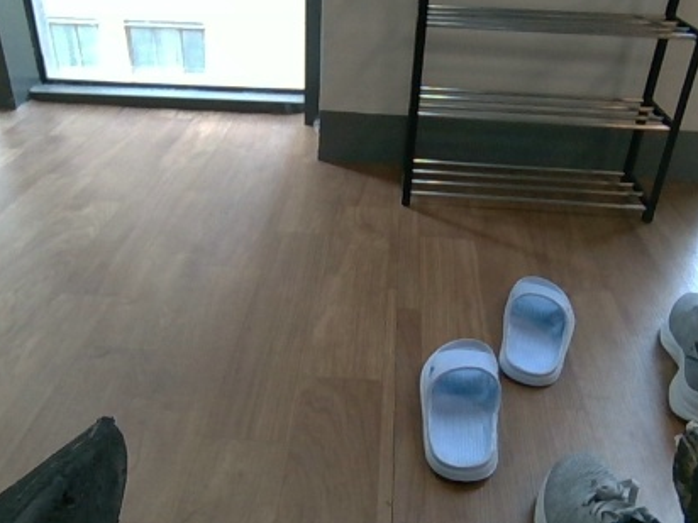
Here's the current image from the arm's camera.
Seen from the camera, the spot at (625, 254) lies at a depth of 115cm.
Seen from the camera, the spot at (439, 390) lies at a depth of 78cm.
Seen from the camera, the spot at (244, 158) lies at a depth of 155cm.
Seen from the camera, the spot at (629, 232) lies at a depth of 122cm.
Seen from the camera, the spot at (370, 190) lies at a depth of 138cm.
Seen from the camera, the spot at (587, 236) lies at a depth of 121cm.
